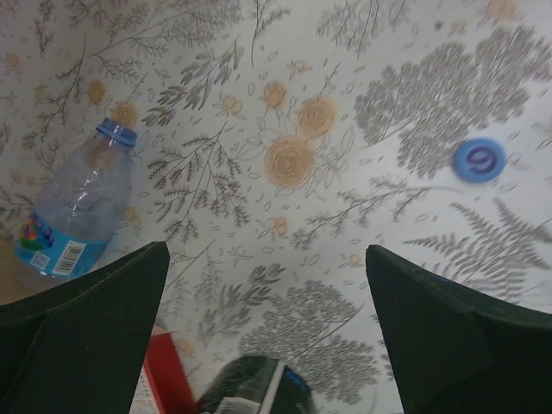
Operator: Moving the center of a region of interest from the bottle at pixel <70, 228> over to the blue cap at pixel <479, 159>, is the horizontal move to the right or left?
Robot: right
Operator: Suppose the picture is spun 180°: on which side of the blue cap at pixel <479, 159> does the bottle at pixel <70, 228> land, left or right?
Robot: right
Operator: Sweeping upward from the bottom border of the picture, would the blue cap at pixel <479, 159> be reached before the bottle at pixel <70, 228>?
Robot: no
